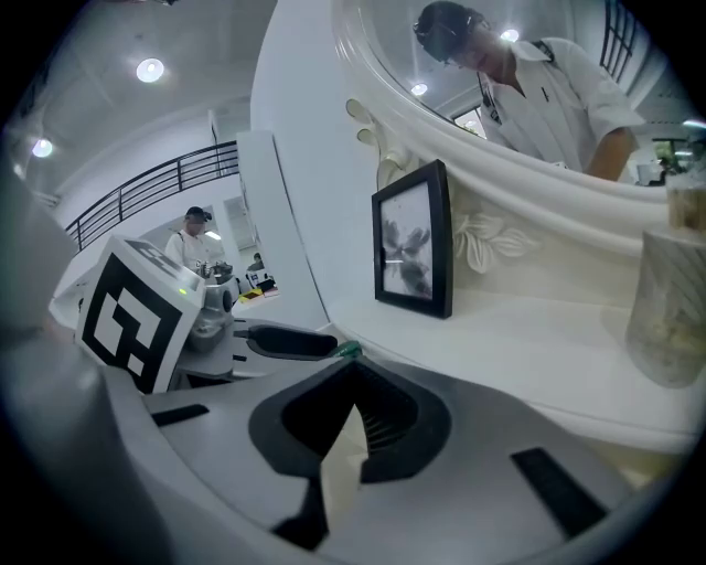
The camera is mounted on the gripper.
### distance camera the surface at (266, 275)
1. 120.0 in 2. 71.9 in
2

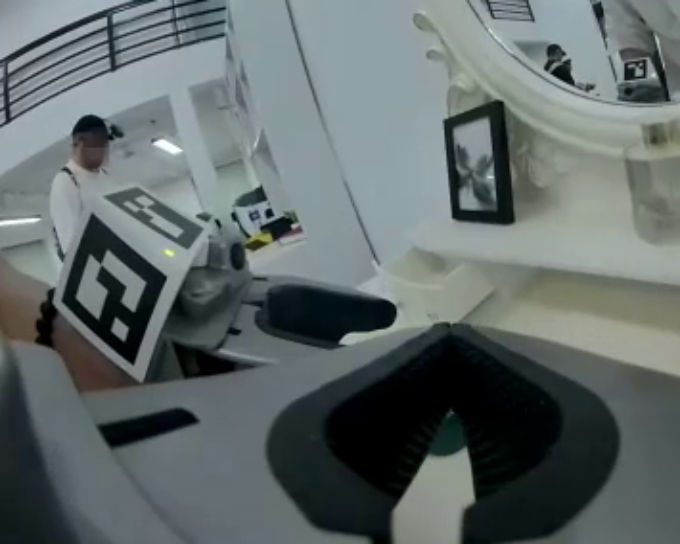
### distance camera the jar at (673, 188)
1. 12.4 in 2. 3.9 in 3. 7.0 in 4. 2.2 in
2

